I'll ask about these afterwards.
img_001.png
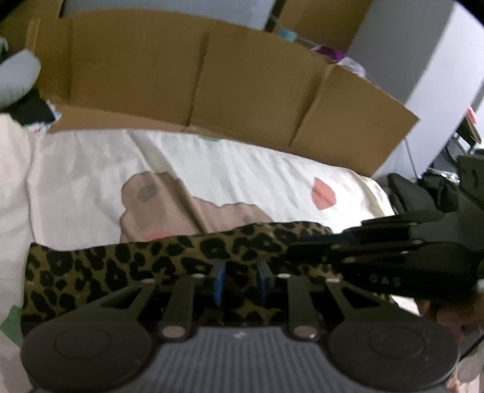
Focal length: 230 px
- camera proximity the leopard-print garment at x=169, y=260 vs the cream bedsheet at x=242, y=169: the leopard-print garment
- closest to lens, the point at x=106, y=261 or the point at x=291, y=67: the point at x=106, y=261
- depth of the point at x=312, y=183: 371mm
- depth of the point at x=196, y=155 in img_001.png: 321mm
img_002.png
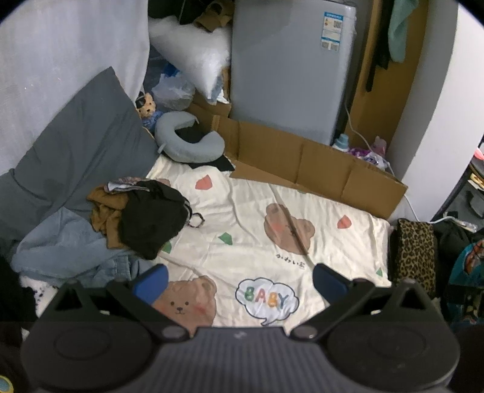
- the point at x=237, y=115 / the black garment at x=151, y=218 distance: 604mm
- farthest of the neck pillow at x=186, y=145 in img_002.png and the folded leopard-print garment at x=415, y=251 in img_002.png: the neck pillow
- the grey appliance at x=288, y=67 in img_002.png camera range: 693mm
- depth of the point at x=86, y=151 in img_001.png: 253mm
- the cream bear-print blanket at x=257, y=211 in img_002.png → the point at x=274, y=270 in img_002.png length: 240mm
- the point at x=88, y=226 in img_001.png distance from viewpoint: 196mm
